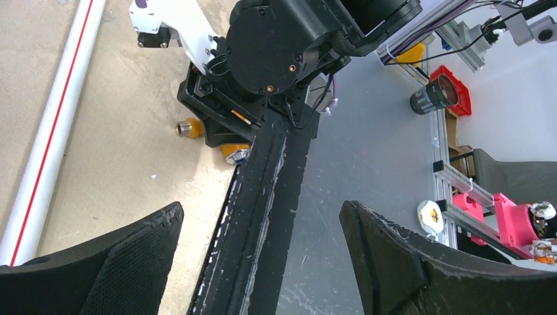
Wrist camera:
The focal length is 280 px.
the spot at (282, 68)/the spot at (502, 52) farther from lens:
spot at (502, 52)
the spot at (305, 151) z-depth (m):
0.49
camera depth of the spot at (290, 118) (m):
0.49
